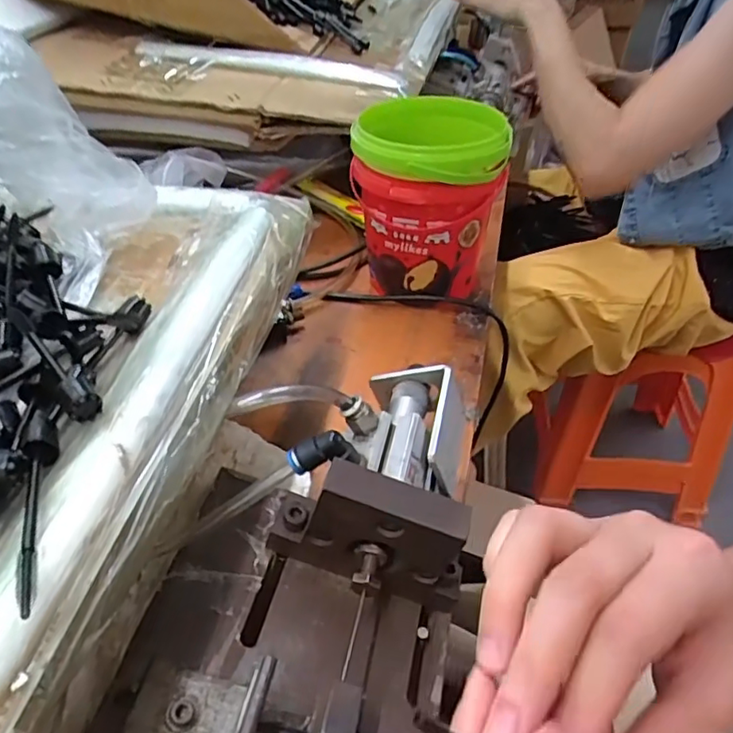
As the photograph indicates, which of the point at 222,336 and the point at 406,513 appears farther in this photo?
the point at 222,336

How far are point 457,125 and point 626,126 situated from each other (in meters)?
0.244

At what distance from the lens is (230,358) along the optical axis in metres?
0.301

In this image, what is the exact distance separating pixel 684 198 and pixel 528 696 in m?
0.734

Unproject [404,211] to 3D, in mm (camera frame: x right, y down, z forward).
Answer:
(32, -131, 496)

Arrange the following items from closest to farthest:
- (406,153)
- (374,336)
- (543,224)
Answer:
(406,153), (374,336), (543,224)

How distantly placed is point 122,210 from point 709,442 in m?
1.066

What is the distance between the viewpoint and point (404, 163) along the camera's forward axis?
46.2 centimetres

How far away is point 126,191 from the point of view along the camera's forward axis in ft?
1.185

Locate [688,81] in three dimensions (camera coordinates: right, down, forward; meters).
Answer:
(0.363, -0.321, 0.659)

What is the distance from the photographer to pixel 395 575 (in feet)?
0.986

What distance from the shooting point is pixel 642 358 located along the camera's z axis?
36.97 inches

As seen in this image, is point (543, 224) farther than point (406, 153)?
Yes

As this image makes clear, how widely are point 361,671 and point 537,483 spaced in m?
1.061

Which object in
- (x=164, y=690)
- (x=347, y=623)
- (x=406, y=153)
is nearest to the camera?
(x=164, y=690)

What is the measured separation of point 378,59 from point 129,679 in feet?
2.433

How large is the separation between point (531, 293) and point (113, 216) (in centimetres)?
50.9

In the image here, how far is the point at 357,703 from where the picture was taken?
0.803 feet

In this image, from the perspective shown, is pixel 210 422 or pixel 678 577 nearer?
pixel 678 577

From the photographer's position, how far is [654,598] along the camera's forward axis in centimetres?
18.0

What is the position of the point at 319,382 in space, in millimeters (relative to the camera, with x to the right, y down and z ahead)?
(-39, 13, 496)

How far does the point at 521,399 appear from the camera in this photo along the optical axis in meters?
0.800

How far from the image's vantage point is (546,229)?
1.020 meters
